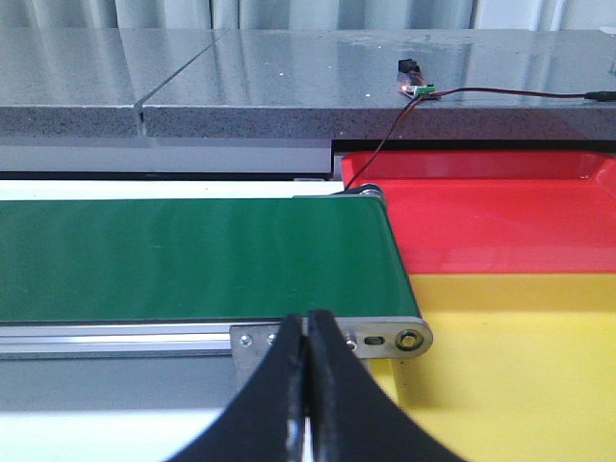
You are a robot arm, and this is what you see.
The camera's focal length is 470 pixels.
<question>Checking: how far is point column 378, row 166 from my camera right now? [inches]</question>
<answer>Point column 378, row 166 sits about 22.9 in away.</answer>
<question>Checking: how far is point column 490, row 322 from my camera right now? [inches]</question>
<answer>Point column 490, row 322 sits about 14.3 in away.</answer>
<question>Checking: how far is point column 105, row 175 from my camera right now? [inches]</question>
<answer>Point column 105, row 175 sits about 24.0 in away.</answer>
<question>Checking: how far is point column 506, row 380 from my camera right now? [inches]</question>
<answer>Point column 506, row 380 sits about 12.4 in away.</answer>
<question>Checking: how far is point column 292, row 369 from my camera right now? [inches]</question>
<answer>Point column 292, row 369 sits about 3.4 in away.</answer>
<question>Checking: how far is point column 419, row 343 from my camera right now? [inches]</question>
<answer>Point column 419, row 343 sits about 10.7 in away.</answer>
